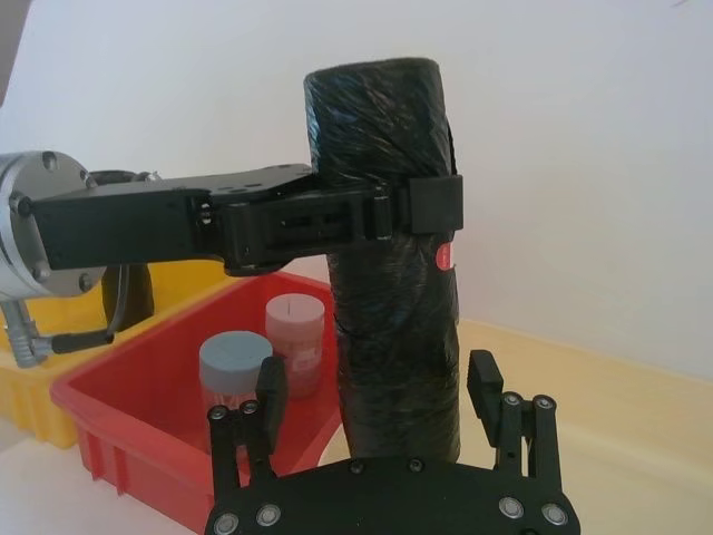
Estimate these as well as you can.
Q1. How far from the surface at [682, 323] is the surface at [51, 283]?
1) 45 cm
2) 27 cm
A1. 1) 45 cm

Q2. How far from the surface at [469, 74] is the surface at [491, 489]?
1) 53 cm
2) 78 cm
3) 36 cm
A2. 3) 36 cm

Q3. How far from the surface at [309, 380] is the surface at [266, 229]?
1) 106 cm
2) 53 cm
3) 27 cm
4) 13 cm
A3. 3) 27 cm

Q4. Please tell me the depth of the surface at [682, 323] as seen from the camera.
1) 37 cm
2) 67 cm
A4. 1) 37 cm

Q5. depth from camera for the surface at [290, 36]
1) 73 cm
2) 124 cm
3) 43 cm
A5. 3) 43 cm

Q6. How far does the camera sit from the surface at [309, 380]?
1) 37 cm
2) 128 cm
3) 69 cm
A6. 1) 37 cm

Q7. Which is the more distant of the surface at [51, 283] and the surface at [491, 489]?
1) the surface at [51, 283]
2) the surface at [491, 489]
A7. 1) the surface at [51, 283]

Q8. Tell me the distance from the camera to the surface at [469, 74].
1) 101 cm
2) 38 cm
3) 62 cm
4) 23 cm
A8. 2) 38 cm

